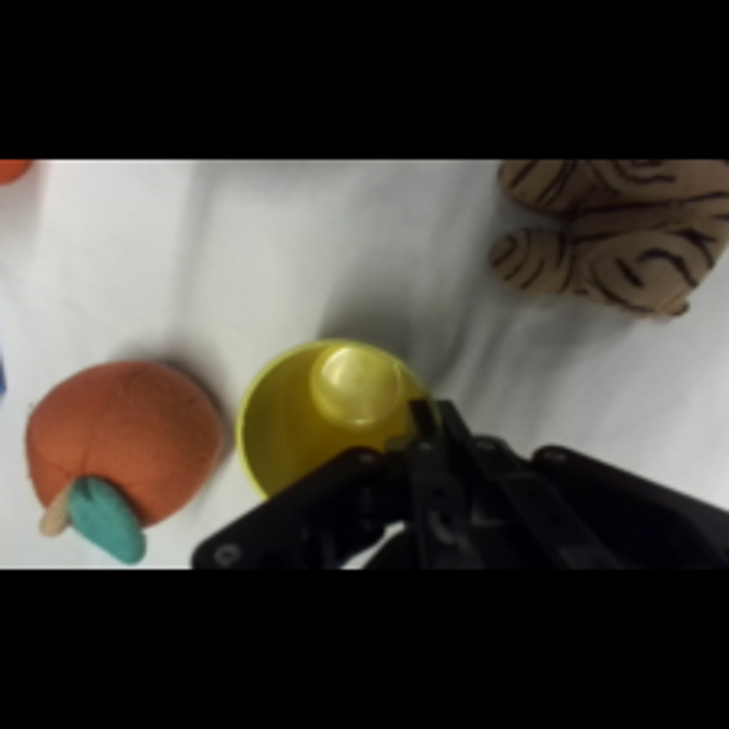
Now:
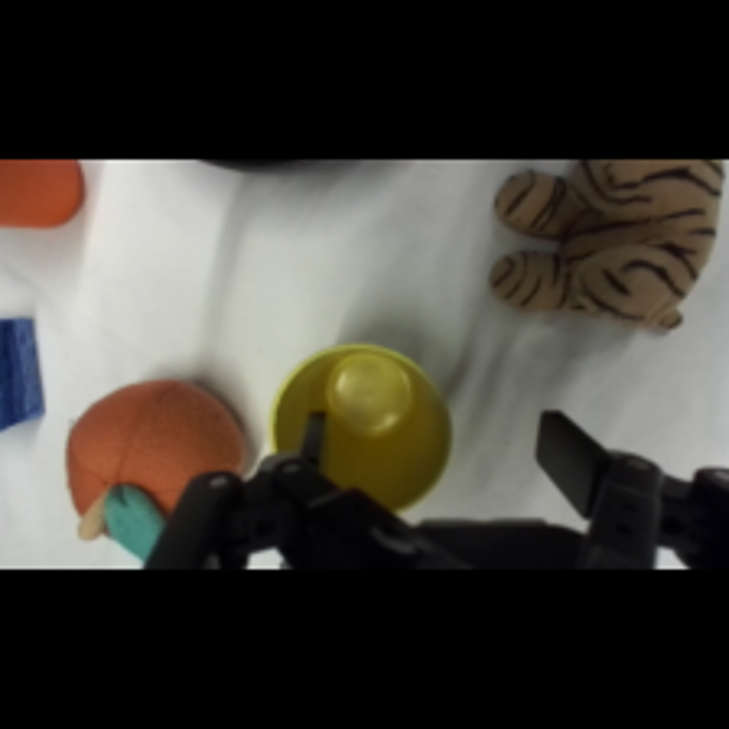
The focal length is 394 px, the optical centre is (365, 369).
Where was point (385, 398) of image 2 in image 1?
[372, 386]
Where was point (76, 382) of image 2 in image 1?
[38, 359]
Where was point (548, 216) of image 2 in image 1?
[556, 190]
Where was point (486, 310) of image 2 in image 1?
[482, 292]
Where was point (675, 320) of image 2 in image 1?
[681, 308]
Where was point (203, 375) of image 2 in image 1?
[176, 355]
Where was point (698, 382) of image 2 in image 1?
[697, 373]
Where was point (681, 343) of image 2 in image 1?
[685, 332]
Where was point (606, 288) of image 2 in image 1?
[618, 278]
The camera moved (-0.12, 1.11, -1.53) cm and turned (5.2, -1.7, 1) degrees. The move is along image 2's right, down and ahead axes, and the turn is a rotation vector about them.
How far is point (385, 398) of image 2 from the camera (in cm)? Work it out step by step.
Match in image 1: (372, 386)
Lens distortion: small
Without the rotation = (372, 386) rotated by (-5.2, 1.7, -1) degrees = (384, 422)
Parallax in y = 422 − 398 = 24 px
Pixels from centre = 422 − 369 = 53 px
Depth = (focal length × move down − pixels from centre × move ahead) / parallax = (394 × 1.11 − 53 × (-1.53)) / 24 = (437.34 − (-81.09)) / 24 = 518.43 / 24 = 21.6 cm
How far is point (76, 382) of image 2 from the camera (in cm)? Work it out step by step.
Match in image 1: (38, 359)
Lens distortion: small
Without the rotation = (38, 359) rotated by (-5.2, 1.7, -1) degrees = (57, 400)
Parallax in x = 57 − 76 = -19 px
Pixels from centre = 57 − 365 = -308 px
Depth = (focal length × move right − pixels from centre × move ahead) / parallax = (394 × (-0.12) − (-308) × (-1.53)) / (-19) = (-47.28 − 471.24) / (-19) = -518.52 / (-19) = 27.3 cm
